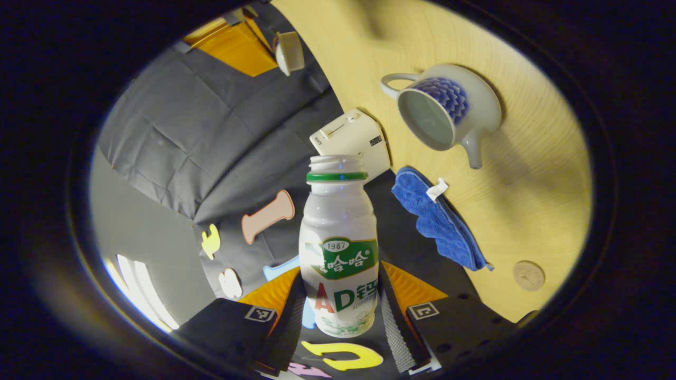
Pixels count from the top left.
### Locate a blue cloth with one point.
<438, 221>

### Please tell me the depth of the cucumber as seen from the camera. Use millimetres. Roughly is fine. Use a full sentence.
I can't see the cucumber here.

